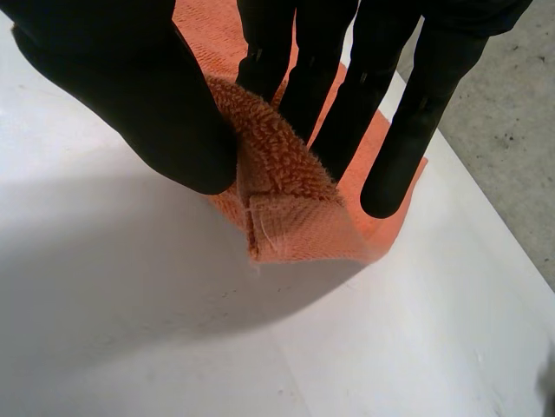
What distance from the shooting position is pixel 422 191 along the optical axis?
38.4 cm

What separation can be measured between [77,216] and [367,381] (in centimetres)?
16.1

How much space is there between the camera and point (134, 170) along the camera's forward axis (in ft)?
0.52

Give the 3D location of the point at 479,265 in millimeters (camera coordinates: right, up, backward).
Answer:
(224, -65, -369)

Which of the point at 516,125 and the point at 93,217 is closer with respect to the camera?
the point at 93,217

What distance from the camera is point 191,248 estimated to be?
0.15m

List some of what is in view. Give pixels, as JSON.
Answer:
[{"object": "orange terry-cloth towel", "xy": [285, 226]}]

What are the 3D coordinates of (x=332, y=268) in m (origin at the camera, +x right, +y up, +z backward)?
(0.035, -0.038, -0.208)

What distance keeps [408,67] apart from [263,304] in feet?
1.99

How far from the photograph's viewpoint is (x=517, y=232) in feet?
1.80

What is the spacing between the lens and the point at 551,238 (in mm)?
520

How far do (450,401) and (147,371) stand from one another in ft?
0.64

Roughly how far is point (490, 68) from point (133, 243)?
2.025 feet

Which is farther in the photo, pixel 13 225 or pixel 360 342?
pixel 360 342

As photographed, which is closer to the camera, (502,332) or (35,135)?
(35,135)

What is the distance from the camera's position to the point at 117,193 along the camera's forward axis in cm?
14.8

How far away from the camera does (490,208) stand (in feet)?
1.78

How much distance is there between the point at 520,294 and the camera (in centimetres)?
40.9
